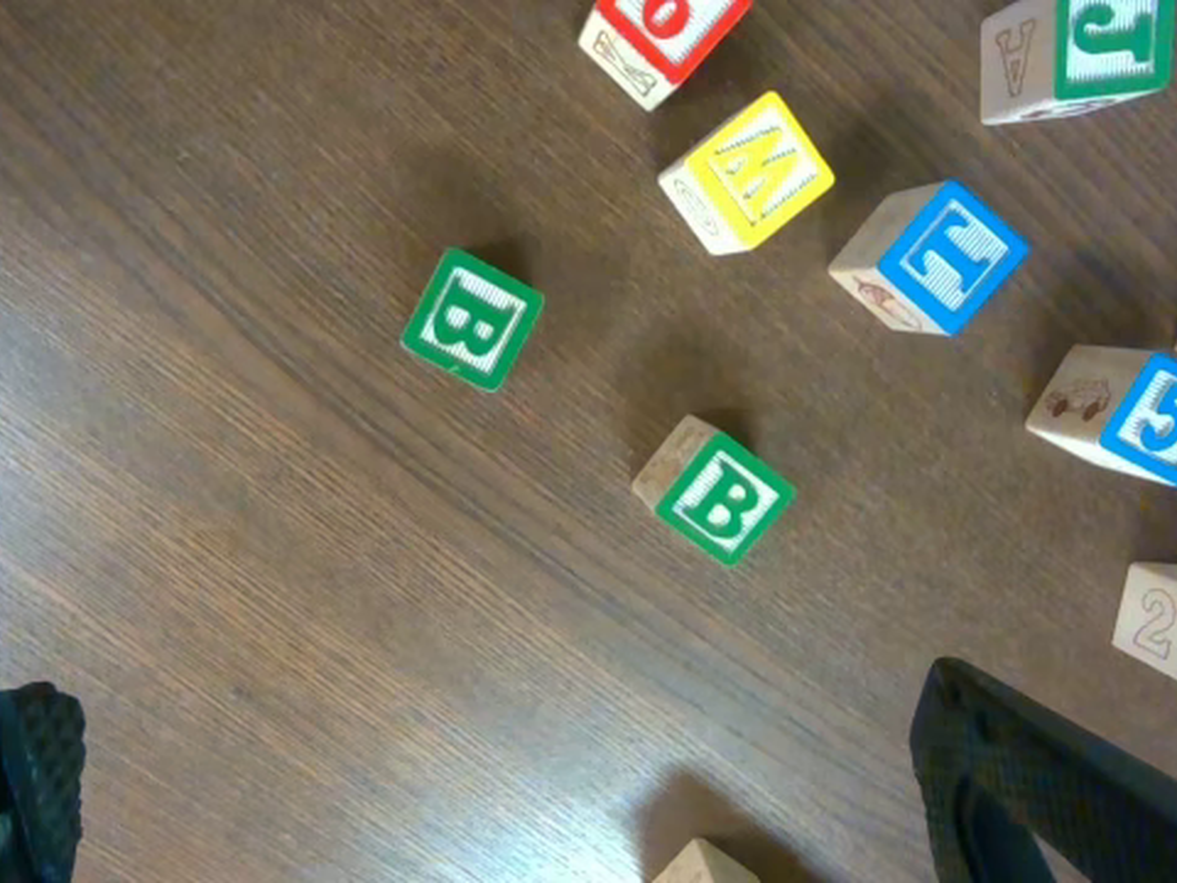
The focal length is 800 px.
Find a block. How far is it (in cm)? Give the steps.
Pixel: (933, 253)
Endpoints: (874, 211), (981, 305)
Span in the image = sqrt((981 - 874)^2 + (305 - 211)^2) = 142 px
Physical span: about 4.0 cm
Distance = focal length * physical span / span in the image = 800 * 4.0 / 142 = 22.5 cm
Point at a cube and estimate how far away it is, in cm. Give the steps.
Pixel: (469, 327)
Endpoints: (446, 371), (499, 271)
Span in the image = sqrt((499 - 446)^2 + (371 - 271)^2) = 113 px
Physical span: about 3.0 cm
Distance = focal length * physical span / span in the image = 800 * 3.0 / 113 = 21.2 cm
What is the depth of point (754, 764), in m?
0.274
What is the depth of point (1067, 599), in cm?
26.4
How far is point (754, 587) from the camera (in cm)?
26.3
